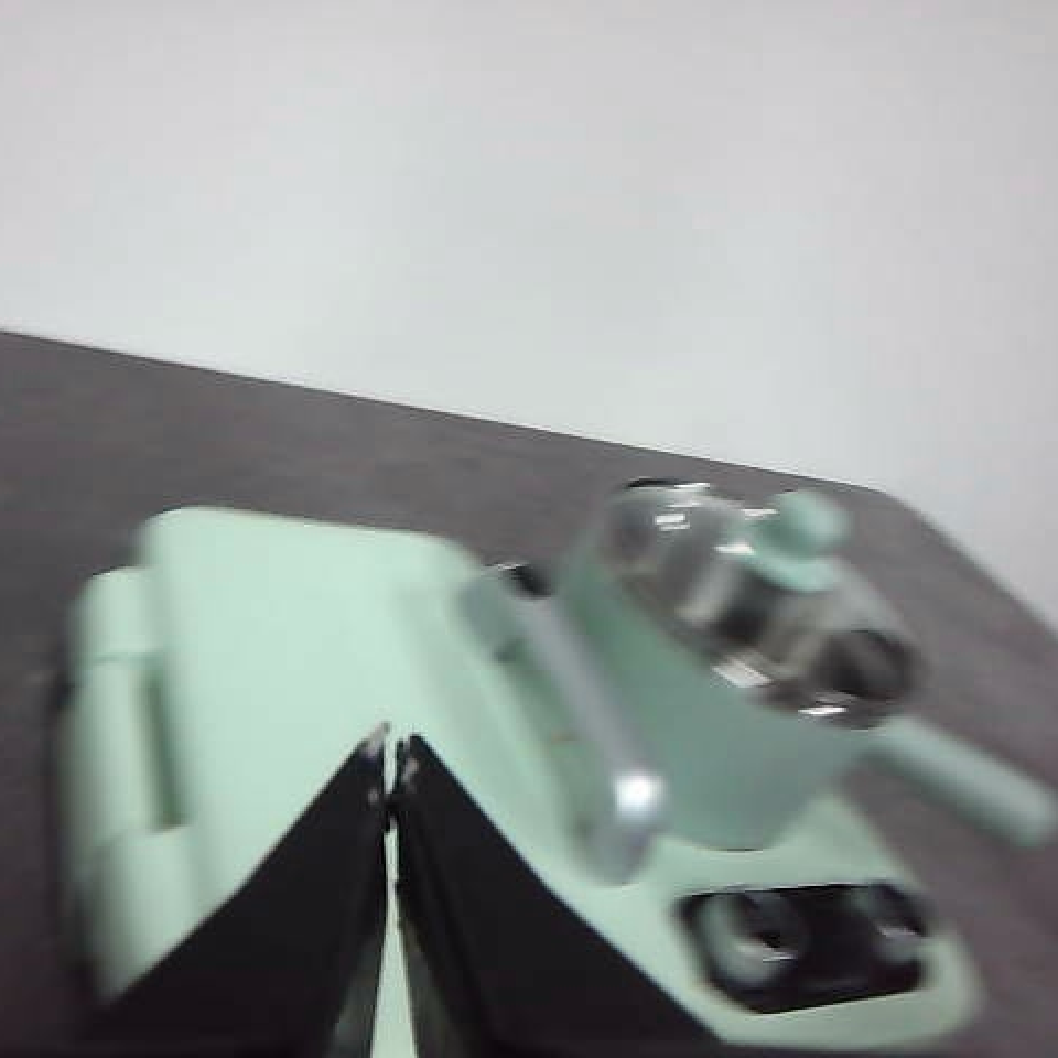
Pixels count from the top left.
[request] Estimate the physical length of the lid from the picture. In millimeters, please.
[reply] ~148 millimeters
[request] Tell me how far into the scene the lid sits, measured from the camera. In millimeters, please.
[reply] ~436 millimeters
